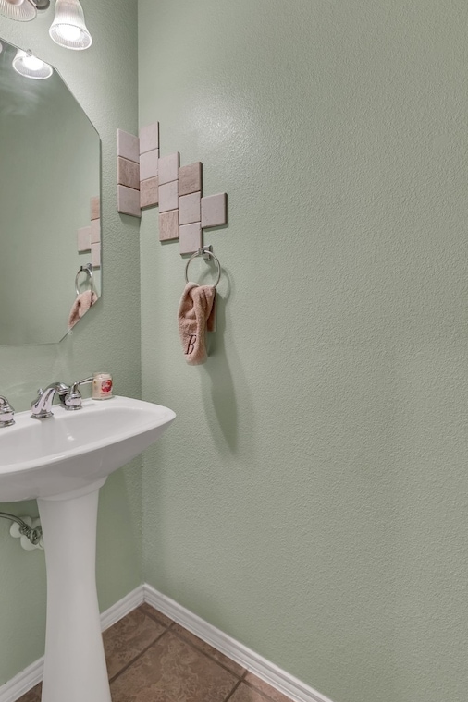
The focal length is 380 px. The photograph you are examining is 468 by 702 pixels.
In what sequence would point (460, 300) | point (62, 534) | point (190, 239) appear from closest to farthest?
1. point (460, 300)
2. point (62, 534)
3. point (190, 239)

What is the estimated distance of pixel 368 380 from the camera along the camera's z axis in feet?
3.33

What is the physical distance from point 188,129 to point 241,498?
4.19 feet

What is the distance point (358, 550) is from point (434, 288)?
71cm

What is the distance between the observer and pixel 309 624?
1.18m

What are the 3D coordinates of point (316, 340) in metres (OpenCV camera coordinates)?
(0.23, -0.04, 1.08)

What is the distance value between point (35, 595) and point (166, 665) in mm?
487

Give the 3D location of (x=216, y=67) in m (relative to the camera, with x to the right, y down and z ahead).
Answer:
(-0.06, -0.95, 1.19)

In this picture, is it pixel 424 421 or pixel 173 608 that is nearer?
pixel 424 421

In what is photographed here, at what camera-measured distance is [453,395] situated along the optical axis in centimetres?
91

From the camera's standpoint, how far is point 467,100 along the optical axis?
2.69 ft

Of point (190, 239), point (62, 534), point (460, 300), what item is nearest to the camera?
point (460, 300)

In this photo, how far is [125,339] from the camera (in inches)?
57.2

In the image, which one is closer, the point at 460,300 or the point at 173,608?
the point at 460,300

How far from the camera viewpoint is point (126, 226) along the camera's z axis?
1.41m

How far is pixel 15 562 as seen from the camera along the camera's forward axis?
3.93ft

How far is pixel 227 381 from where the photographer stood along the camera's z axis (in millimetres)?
1273

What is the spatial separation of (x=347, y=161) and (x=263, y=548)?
3.87 ft

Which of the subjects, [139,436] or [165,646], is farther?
[165,646]

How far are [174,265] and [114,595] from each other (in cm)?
127

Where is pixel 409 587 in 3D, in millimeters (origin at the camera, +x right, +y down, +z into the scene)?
(431, 580, 1004)

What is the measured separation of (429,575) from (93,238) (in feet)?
4.55

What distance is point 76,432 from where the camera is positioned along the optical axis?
1.16 metres
